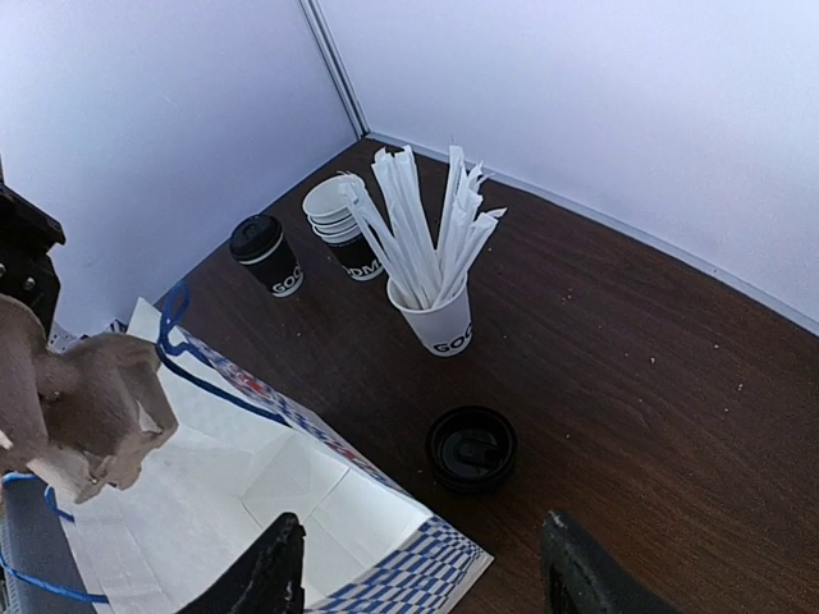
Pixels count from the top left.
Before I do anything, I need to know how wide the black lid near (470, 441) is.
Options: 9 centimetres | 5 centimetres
9 centimetres
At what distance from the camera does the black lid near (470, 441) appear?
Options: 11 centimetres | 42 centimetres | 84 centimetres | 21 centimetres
42 centimetres
